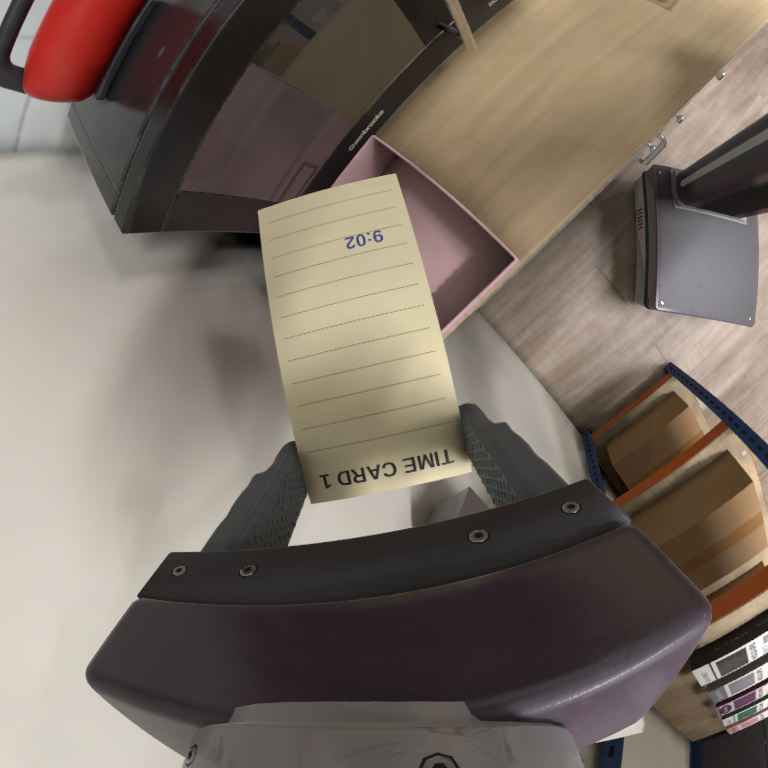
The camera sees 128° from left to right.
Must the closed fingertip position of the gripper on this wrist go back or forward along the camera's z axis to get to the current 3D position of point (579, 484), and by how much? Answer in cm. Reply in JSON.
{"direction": "back", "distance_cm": 11.5}

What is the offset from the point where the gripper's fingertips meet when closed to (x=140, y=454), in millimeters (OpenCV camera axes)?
(-171, 17, 14)

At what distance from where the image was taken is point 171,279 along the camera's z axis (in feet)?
1.039

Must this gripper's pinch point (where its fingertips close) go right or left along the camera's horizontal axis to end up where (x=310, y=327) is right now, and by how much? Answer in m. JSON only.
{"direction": "left", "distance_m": 0.037}

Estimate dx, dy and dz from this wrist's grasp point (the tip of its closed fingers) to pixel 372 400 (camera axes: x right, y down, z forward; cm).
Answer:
(-0.5, -2.4, -1.5)

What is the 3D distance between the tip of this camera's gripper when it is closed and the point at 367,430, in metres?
0.019

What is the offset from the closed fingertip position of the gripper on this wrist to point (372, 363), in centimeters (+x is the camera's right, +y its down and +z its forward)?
(-0.5, -4.2, -1.4)

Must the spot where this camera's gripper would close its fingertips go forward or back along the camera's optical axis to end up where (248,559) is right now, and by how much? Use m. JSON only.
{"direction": "back", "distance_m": 0.114}

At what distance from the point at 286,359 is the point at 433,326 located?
0.077 meters

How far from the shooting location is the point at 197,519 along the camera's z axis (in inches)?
7.83

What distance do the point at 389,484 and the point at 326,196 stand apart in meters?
0.162

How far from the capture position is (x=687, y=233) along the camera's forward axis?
62.6 centimetres

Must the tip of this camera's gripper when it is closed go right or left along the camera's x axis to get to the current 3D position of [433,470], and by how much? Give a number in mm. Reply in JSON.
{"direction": "right", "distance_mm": 25}

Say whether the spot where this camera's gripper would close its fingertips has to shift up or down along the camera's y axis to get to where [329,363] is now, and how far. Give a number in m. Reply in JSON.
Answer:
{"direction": "up", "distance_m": 0.043}

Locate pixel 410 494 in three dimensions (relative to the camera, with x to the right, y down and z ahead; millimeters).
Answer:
(29, 120, 359)

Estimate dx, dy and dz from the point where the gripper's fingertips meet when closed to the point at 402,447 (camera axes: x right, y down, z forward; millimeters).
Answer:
(10, -1, -17)

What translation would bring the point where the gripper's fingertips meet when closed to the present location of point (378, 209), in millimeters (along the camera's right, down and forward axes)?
(-2, -128, -11)

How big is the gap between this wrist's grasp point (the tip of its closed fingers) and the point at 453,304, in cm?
25.1

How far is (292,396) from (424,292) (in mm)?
85

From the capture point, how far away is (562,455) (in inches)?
32.73
